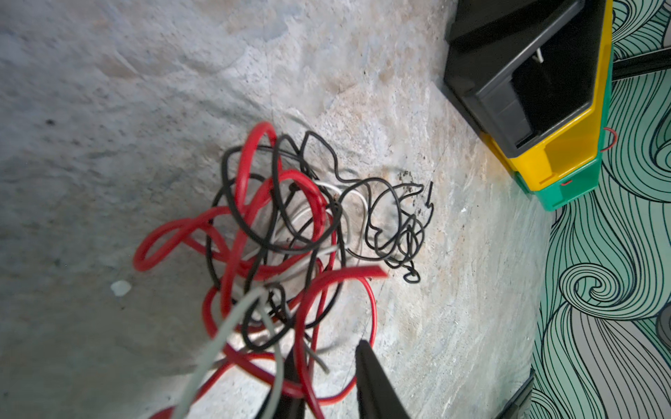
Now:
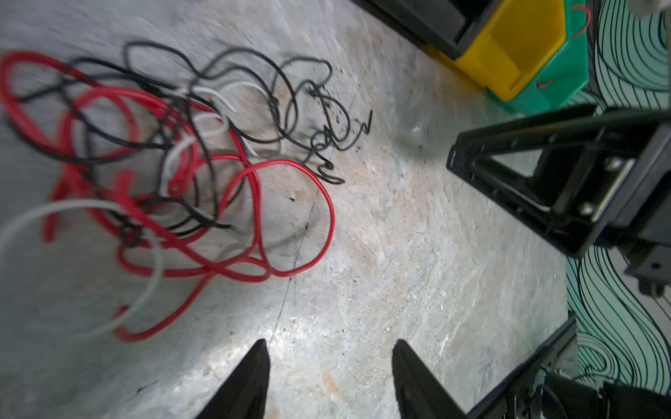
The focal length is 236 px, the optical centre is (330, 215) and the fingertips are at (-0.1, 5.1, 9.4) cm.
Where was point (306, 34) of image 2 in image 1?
[407, 124]
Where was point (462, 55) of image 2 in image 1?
[516, 156]
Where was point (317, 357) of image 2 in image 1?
out of view
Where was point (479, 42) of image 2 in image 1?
[533, 150]
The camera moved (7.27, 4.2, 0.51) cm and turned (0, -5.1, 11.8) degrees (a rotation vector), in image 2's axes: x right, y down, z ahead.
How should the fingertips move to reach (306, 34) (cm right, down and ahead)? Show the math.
Match in image 1: (407, 124)
Lens distortion: small
Corrected for the turn = (407, 124) rotated by (0, 5.1, -11.8) degrees = (410, 105)
Shift in x = 410 - 306 = 104 px
Pixels from centre = 410 - 330 = 80 px
Depth = (focal length · move right - pixels from centre · move ahead) / shift = (236 · 7.27 - 80 · 0.51) / 104 = (1715.72 - 40.8) / 104 = 1674.92 / 104 = 16.1 cm
Right of the camera ≈ -1.7 cm
Down from the camera ≈ -11.5 cm
Offset = (right, down, depth) - fingertips = (-1.7, -11.5, 16.1) - (-0.1, 5.1, 9.4) = (-1.6, -16.6, 6.7) cm
If I closed now, would that point be between the fingertips? no
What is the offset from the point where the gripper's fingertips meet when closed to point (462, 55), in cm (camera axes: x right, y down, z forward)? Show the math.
Match in image 1: (516, 156)
Lens distortion: small
Corrected for the turn = (516, 156) rotated by (0, 5.1, -11.8) degrees = (535, 110)
Shift in x = 535 - 462 = 73 px
Pixels from centre = 535 - 330 = 205 px
Depth = (focal length · move right - pixels from centre · move ahead) / shift = (236 · 7.27 - 205 · 0.51) / 73 = (1715.72 - 104.55) / 73 = 1611.17 / 73 = 22.1 cm
Right of the camera ≈ 12.3 cm
Down from the camera ≈ -14.0 cm
Offset = (right, down, depth) - fingertips = (12.3, -14.0, 22.1) - (-0.1, 5.1, 9.4) = (12.4, -19.1, 12.7) cm
If I closed now, would that point be between the fingertips? no
